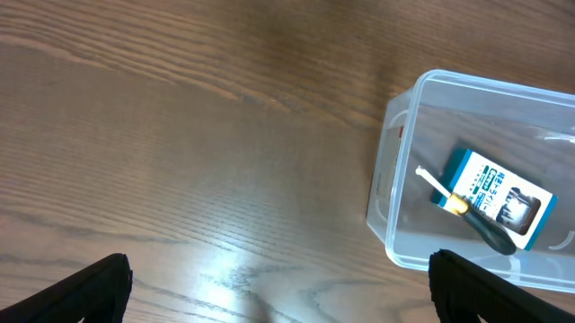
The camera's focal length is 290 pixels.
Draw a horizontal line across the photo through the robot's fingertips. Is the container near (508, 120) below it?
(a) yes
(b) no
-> b
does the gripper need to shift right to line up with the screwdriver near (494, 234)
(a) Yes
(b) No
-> a
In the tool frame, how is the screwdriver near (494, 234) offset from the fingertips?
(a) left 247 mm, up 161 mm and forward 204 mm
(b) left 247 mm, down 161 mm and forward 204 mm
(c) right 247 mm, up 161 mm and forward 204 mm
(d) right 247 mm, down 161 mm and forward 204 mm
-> d
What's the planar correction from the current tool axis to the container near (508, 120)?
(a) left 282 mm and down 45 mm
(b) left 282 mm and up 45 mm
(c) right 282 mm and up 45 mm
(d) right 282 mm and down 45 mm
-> d
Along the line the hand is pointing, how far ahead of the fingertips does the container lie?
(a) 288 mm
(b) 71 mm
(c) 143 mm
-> a
